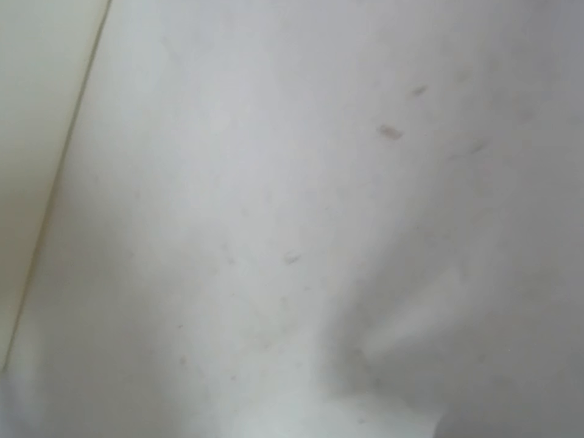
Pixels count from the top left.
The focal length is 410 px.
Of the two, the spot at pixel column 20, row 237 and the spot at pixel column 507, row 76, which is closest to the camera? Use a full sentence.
Weighing the spot at pixel column 20, row 237 against the spot at pixel column 507, row 76 for camera distance, the nearer is the spot at pixel column 507, row 76.
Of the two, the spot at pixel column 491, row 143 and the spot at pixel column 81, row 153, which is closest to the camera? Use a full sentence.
Weighing the spot at pixel column 491, row 143 against the spot at pixel column 81, row 153 for camera distance, the nearer is the spot at pixel column 491, row 143.
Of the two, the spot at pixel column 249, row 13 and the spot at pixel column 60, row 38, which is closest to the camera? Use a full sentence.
Weighing the spot at pixel column 249, row 13 against the spot at pixel column 60, row 38 for camera distance, the nearer is the spot at pixel column 249, row 13.
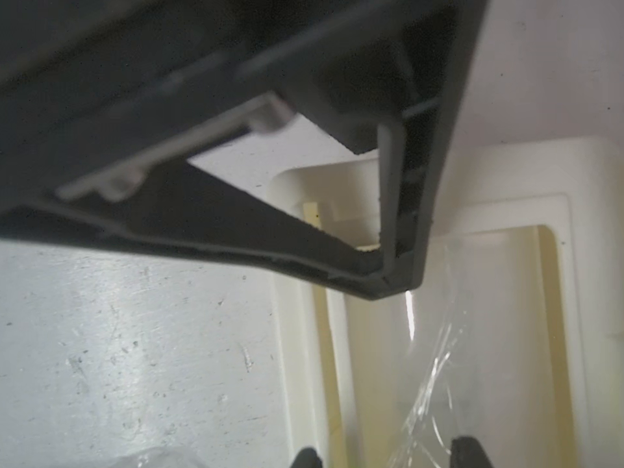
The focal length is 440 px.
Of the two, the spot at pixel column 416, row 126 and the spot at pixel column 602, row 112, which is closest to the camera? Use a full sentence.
Weighing the spot at pixel column 416, row 126 against the spot at pixel column 602, row 112 for camera distance, the nearer is the spot at pixel column 416, row 126.
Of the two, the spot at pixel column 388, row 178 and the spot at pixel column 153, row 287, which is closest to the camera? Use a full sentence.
Weighing the spot at pixel column 388, row 178 against the spot at pixel column 153, row 287 for camera distance, the nearer is the spot at pixel column 388, row 178.
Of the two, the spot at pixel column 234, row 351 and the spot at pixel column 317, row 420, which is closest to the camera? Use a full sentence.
Weighing the spot at pixel column 234, row 351 against the spot at pixel column 317, row 420 for camera distance, the nearer is the spot at pixel column 317, row 420.
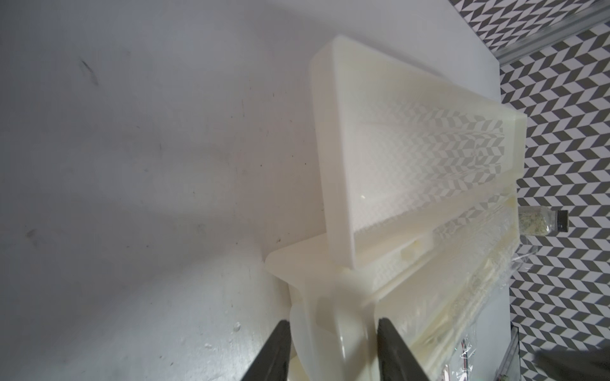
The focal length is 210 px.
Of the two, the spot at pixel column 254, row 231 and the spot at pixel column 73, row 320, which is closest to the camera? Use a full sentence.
Weighing the spot at pixel column 254, row 231 against the spot at pixel column 73, row 320 for camera distance, the nearer is the spot at pixel column 73, row 320.
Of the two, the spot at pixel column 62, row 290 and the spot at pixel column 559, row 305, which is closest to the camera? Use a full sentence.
Weighing the spot at pixel column 62, row 290 against the spot at pixel column 559, row 305 for camera distance, the nearer is the spot at pixel column 62, row 290.
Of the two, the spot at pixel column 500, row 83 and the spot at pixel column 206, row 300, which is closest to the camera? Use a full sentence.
Weighing the spot at pixel column 500, row 83 against the spot at pixel column 206, row 300 for camera distance, the nearer is the spot at pixel column 206, row 300.
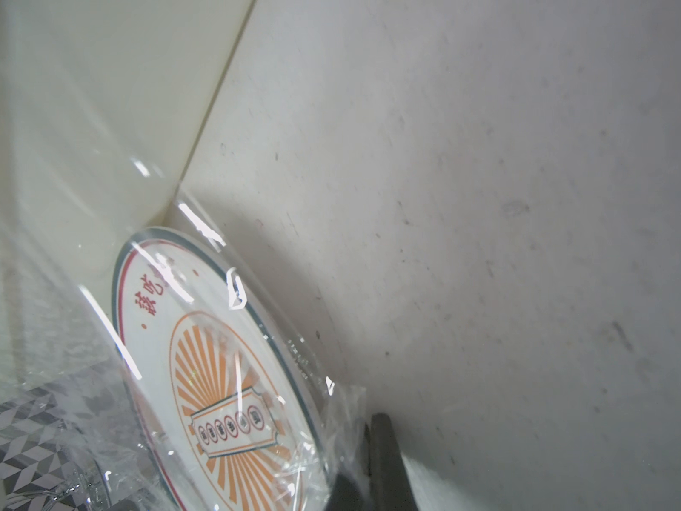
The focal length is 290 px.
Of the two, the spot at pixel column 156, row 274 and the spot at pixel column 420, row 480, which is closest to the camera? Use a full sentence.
Weighing the spot at pixel column 156, row 274 against the spot at pixel column 420, row 480 for camera distance, the nearer is the spot at pixel column 420, row 480.
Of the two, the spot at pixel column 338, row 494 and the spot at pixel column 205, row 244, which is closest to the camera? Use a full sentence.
Weighing the spot at pixel column 338, row 494 against the spot at pixel column 205, row 244 for camera distance, the nearer is the spot at pixel column 338, row 494.
